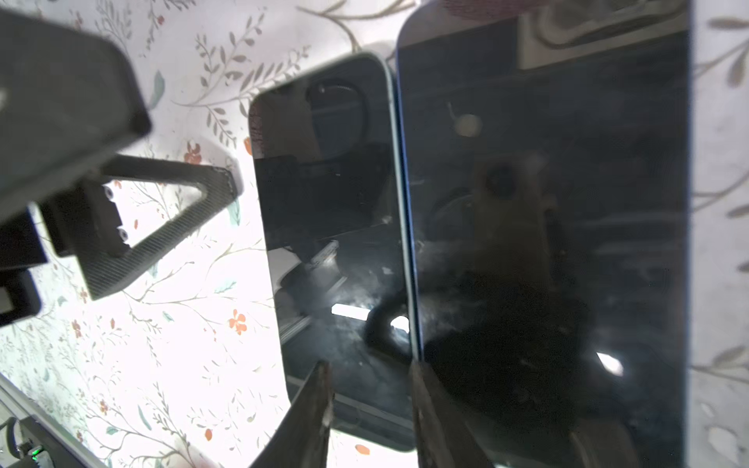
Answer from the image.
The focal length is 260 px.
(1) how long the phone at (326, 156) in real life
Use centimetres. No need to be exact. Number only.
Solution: 15
